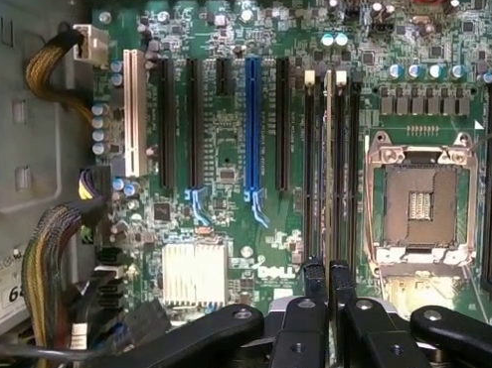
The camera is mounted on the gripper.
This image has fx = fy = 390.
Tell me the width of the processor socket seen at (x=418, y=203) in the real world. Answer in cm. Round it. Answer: The processor socket seen at (x=418, y=203) measures 8 cm across.
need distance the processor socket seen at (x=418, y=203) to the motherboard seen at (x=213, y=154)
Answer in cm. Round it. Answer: Between the processor socket seen at (x=418, y=203) and the motherboard seen at (x=213, y=154), the distance is 15 cm.
